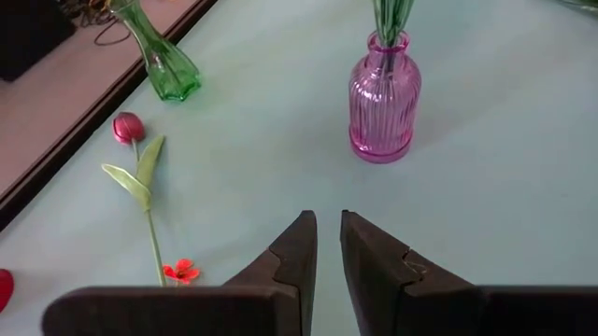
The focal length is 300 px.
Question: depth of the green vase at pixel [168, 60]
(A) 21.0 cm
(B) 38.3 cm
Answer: B

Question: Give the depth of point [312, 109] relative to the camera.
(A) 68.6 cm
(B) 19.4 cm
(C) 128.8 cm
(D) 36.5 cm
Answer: D

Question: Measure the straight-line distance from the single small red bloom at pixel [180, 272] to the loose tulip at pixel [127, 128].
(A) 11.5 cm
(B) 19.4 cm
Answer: B

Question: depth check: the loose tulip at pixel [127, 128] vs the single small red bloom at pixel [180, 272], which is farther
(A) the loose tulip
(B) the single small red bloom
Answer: A

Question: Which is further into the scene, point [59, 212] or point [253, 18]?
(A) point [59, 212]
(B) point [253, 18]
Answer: B

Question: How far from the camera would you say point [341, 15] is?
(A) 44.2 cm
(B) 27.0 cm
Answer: A

